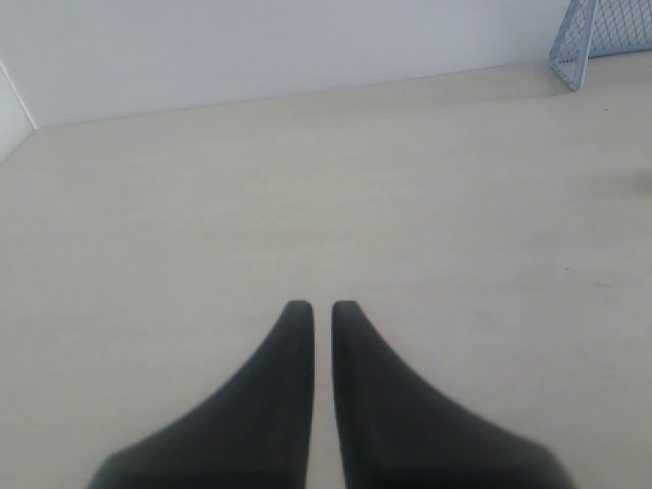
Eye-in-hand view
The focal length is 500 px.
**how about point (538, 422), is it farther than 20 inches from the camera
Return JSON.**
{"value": false}

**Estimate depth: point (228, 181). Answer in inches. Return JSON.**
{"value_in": 20.5}

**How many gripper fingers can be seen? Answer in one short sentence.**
There are two gripper fingers in view.

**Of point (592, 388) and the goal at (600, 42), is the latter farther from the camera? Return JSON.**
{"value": true}

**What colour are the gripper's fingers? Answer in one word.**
Black

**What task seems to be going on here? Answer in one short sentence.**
No clear task can be seen, as the gripper is just held over a mostly empty surface.

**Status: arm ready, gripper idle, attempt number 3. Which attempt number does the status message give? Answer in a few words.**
Attempt number 3

